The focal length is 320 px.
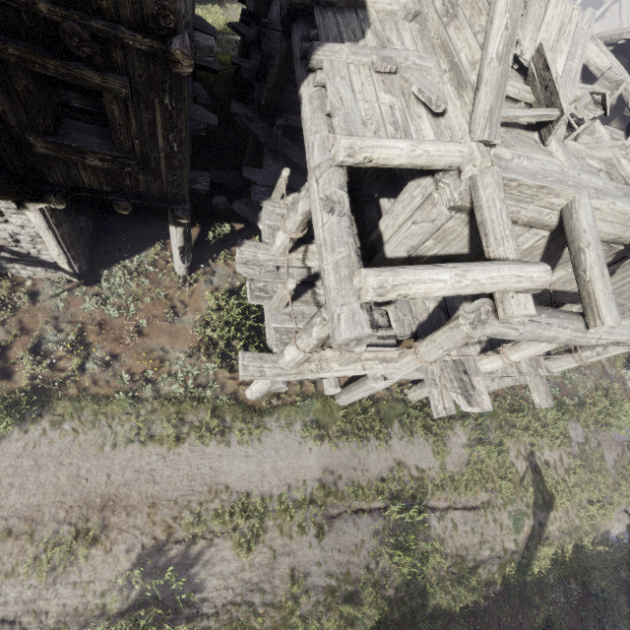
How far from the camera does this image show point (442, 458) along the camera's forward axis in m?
8.75

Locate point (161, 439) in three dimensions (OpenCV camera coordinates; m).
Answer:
(-3.25, 2.65, 6.70)

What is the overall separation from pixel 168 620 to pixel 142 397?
4124 millimetres

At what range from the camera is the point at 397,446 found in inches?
334

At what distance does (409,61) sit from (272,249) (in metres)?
4.26

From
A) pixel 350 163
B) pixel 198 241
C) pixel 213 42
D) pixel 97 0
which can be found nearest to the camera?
pixel 97 0

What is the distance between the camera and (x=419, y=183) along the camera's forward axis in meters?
5.93

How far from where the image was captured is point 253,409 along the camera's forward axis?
7762 millimetres

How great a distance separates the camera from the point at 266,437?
7.41 metres

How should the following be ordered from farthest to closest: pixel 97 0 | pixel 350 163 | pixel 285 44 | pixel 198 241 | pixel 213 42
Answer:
pixel 198 241
pixel 285 44
pixel 350 163
pixel 213 42
pixel 97 0

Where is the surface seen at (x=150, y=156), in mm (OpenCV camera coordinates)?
(-2625, -2531, 5016)

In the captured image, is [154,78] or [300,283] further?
[300,283]

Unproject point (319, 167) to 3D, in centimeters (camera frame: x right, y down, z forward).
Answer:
(7, -231, 495)

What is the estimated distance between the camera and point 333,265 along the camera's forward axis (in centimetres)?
421

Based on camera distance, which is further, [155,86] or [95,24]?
[155,86]

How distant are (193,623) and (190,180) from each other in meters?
8.37

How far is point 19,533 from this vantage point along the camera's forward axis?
5.55 meters

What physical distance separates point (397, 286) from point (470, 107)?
12.0ft

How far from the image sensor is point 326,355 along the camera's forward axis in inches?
237

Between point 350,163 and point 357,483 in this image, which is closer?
point 350,163

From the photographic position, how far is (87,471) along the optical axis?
615cm

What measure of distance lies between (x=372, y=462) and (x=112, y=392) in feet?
21.0

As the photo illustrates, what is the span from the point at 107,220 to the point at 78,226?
1527 mm
